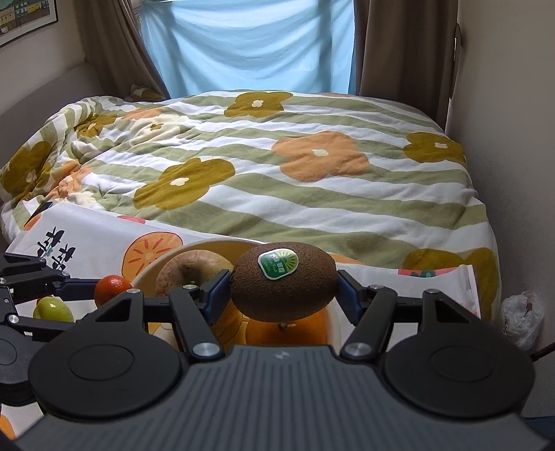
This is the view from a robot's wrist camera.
### What's the range from the camera to point (69, 234)? (in millimetres) Roughly is fine.
Roughly 314 mm.

### Say which is nearer to the lens: point (307, 8) or point (147, 195).
Point (147, 195) is nearer.

### Let me know the depth of point (398, 85). (in millimetres) Roughly is fine.
Close to 1064 mm.

### From the camera's point of view, is point (331, 269) more than 200 mm away? True or false?
False.

### Can you tell how far point (363, 154) is from the camera? (in millimetres) Roughly is fine.
About 725 mm from the camera.

### What's the depth to point (267, 53)? (in millimetres) Roughly is fine.
Roughly 1235 mm.

### Quick check: how far is point (307, 8) from point (147, 195)? (in millimetres) Roughly is fine.
It's about 1192 mm.

